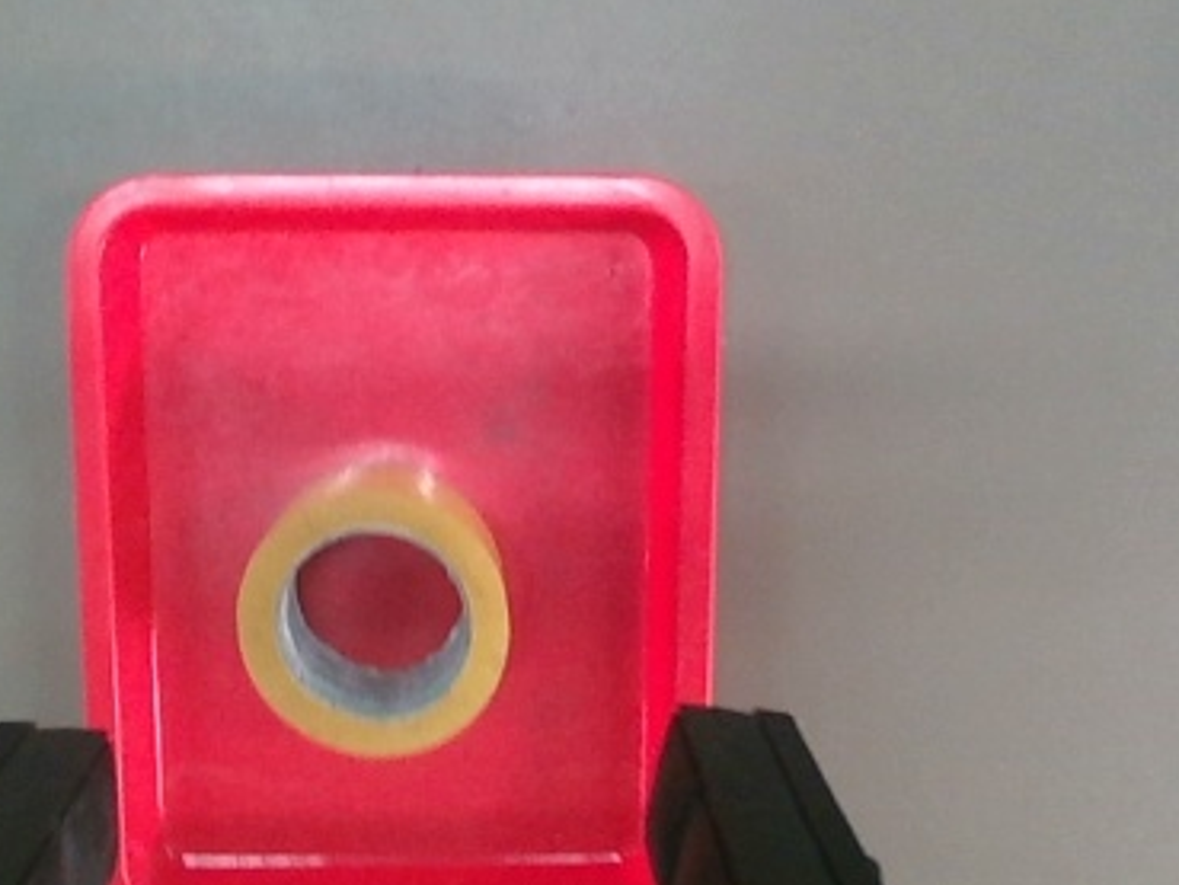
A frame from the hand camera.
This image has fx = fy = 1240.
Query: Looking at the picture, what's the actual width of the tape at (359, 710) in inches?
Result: about 4.3 inches
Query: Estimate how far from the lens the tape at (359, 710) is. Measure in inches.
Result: about 20.2 inches
